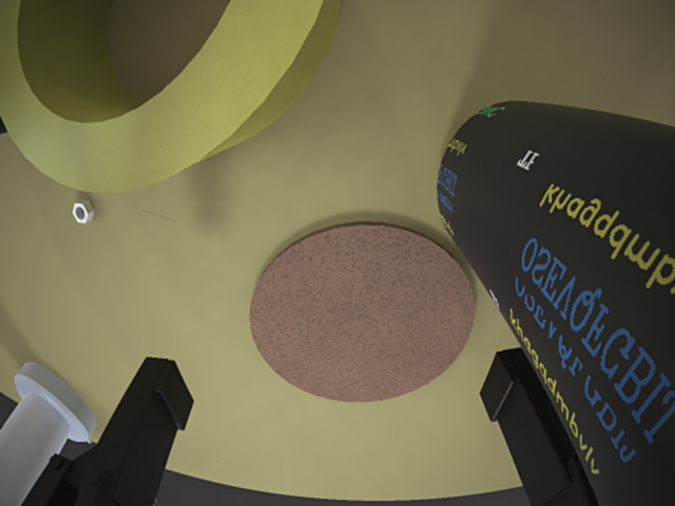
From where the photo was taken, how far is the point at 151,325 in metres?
0.15

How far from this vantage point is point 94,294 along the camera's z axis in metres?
0.14

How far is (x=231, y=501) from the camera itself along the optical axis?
1.88m

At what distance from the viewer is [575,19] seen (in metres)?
0.08

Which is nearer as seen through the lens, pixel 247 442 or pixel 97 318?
pixel 97 318

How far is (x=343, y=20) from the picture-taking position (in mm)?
91

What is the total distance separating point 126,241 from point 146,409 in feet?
0.28

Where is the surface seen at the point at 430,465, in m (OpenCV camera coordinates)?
(0.074, 0.168, 0.213)

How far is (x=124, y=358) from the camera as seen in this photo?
0.17 m

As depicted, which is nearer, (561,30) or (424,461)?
(561,30)

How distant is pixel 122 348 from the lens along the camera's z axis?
0.532 feet

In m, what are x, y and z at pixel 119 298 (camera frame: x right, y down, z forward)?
(-0.115, 0.024, 0.145)

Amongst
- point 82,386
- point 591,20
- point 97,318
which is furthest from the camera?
point 82,386

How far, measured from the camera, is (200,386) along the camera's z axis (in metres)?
0.17

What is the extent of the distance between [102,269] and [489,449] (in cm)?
28.9

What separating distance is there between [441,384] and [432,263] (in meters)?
0.08

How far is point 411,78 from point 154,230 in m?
0.12
